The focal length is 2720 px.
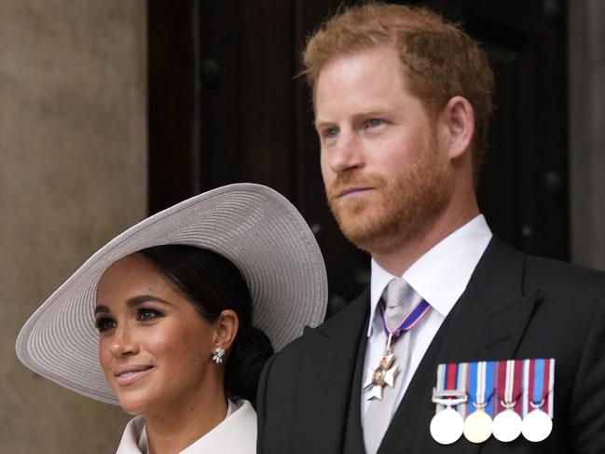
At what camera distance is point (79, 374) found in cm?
670

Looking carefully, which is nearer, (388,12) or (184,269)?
(388,12)

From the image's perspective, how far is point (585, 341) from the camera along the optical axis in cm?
457

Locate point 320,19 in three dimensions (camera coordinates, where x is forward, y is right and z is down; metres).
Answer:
(7.82, 0.05, -0.60)

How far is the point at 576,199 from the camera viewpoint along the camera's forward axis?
963 centimetres

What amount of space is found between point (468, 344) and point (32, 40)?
2.97 m

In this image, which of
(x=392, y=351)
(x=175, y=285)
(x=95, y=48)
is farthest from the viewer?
(x=95, y=48)

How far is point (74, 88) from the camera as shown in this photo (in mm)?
7617

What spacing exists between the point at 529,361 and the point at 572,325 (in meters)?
0.10

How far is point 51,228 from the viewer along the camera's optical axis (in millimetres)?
7484

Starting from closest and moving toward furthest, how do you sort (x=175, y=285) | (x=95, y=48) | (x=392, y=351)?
(x=392, y=351) → (x=175, y=285) → (x=95, y=48)

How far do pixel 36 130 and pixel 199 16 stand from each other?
0.89 meters

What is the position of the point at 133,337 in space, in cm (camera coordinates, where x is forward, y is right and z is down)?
(598, -37, 24)

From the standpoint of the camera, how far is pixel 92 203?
7.64 meters

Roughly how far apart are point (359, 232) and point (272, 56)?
3084 millimetres

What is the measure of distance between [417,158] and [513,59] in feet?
13.9

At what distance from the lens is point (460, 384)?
470 cm

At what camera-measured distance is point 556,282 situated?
480 cm

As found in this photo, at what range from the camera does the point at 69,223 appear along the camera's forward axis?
756cm

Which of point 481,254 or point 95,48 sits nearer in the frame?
point 481,254

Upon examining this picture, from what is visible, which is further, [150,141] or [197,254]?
[150,141]

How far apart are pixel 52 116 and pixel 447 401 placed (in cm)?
303

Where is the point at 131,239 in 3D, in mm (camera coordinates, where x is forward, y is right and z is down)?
(6020, -378, 27)
